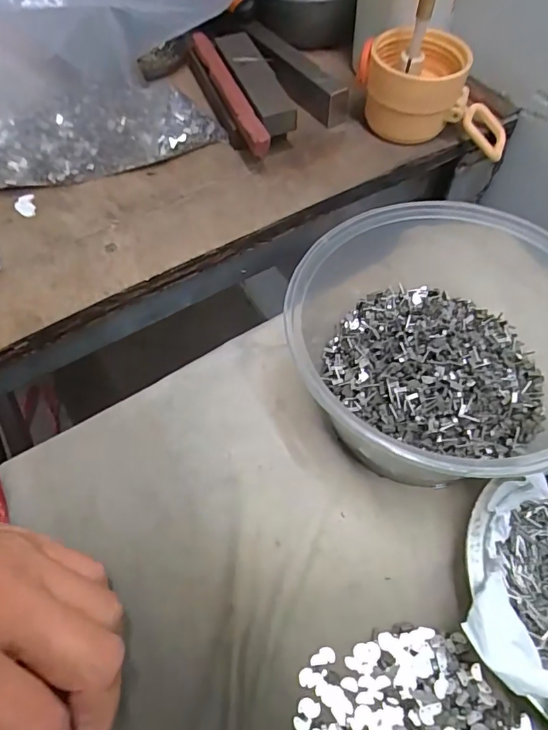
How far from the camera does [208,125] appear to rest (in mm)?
336

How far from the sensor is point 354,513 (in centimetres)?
23.3

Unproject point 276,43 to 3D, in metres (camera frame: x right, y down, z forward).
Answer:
(0.002, -0.241, 0.365)

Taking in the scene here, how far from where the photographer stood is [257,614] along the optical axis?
0.208 metres

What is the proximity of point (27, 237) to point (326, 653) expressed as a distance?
0.283m

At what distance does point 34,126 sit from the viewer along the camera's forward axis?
0.325 metres

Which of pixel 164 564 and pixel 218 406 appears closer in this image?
pixel 164 564

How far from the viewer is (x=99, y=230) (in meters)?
0.302

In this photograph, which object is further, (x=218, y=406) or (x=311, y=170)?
(x=311, y=170)

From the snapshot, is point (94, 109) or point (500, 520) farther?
point (94, 109)

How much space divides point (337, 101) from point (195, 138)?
0.336ft

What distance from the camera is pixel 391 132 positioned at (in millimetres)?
333

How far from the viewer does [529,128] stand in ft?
1.176

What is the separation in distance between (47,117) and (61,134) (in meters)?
0.017

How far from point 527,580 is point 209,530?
0.144 meters

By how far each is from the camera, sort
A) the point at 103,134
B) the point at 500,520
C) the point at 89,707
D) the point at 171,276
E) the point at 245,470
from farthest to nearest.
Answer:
1. the point at 103,134
2. the point at 171,276
3. the point at 245,470
4. the point at 500,520
5. the point at 89,707

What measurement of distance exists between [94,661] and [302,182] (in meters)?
0.284

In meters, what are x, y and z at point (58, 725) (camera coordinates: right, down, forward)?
(-0.067, 0.111, 0.150)

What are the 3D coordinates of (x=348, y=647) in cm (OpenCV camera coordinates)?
(3.1, 11.7, 20.2)

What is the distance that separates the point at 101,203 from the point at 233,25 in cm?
17.5

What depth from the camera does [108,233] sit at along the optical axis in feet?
0.990

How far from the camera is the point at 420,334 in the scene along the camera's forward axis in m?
0.243

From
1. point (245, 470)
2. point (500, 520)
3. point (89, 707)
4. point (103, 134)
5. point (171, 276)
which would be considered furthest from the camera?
point (103, 134)
